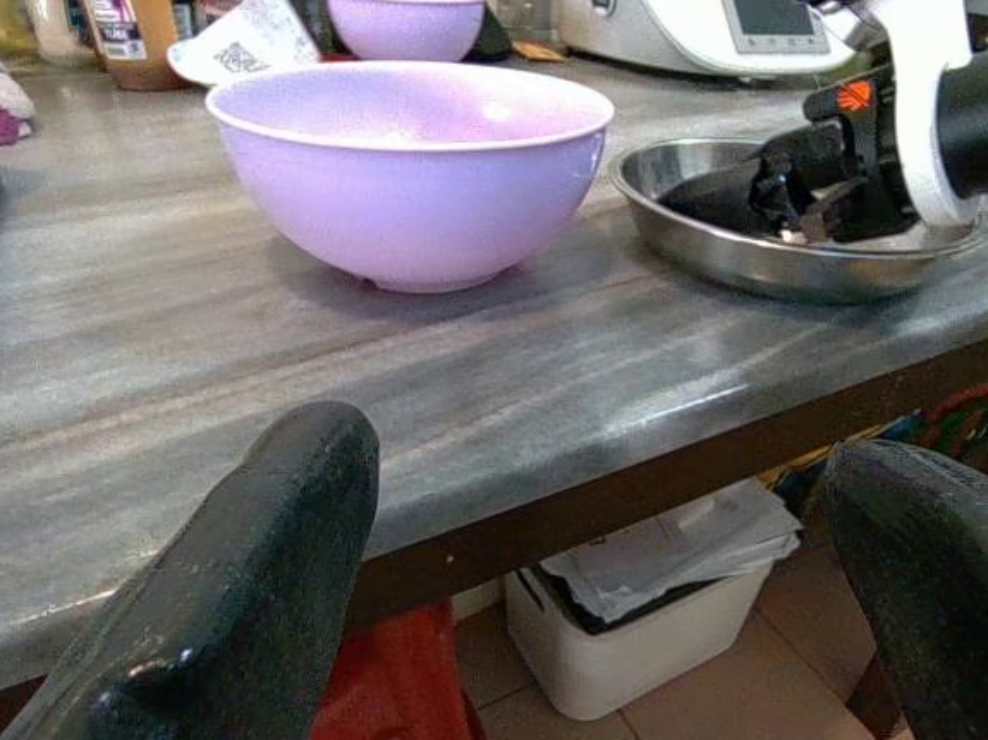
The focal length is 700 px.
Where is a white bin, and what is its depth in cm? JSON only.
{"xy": [590, 675], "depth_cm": 78.5}
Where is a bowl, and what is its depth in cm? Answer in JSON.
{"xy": [421, 177], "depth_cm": 20.8}
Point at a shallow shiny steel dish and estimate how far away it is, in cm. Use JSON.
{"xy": [861, 272], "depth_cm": 25.8}
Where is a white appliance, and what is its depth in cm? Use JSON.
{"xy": [719, 36], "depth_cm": 63.1}
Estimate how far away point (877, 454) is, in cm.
9.0
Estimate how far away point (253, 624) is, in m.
0.062
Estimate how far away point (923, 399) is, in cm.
29.4
